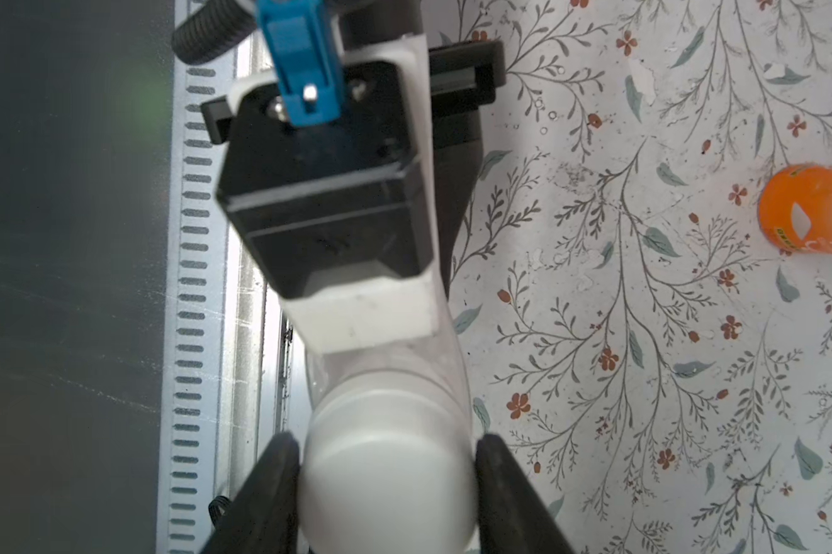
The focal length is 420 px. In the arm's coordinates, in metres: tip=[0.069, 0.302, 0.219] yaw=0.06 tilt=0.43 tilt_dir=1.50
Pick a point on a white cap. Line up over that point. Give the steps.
White cap: pixel (386, 492)
Where the gripper would land: (390, 462)
Offset right in the picture ~ -0.002 m
Offset up in the picture ~ 0.000 m
Picture right, in the arm's axes = (cos(yaw), sin(yaw)) = (cos(0.06), sin(0.06)) = (0.998, 0.060)
Picture up, in the arm's axes = (-sin(yaw), cos(yaw)) = (-0.060, 0.998)
Move = offset right * picture right + offset up * picture up = -0.002 * (0.998, 0.060) + 0.000 * (-0.060, 0.998) = (-0.002, 0.000) m
Target = tip + move = (0.069, 0.302) + (-0.002, 0.000) = (0.067, 0.302) m
Distance to move = sqrt((-0.002)**2 + 0.000**2) = 0.002 m
Already lined up (within 0.02 m)? 0.002 < 0.02, so yes
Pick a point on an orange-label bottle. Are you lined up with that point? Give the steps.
Orange-label bottle: pixel (805, 217)
Where the gripper would land: (390, 462)
Offset right in the picture ~ 0.282 m
Offset up in the picture ~ 0.050 m
Picture right, in the arm's axes = (cos(yaw), sin(yaw)) = (cos(0.06), sin(0.06)) = (0.998, 0.060)
Picture up, in the arm's axes = (-sin(yaw), cos(yaw)) = (-0.060, 0.998)
Move = offset right * picture right + offset up * picture up = 0.282 * (0.998, 0.060) + 0.050 * (-0.060, 0.998) = (0.278, 0.067) m
Target = tip + move = (0.069, 0.302) + (0.278, 0.067) = (0.347, 0.369) m
Distance to move = sqrt(0.278**2 + 0.067**2) = 0.286 m
Lined up (within 0.02 m)? 0.286 >= 0.02, so no
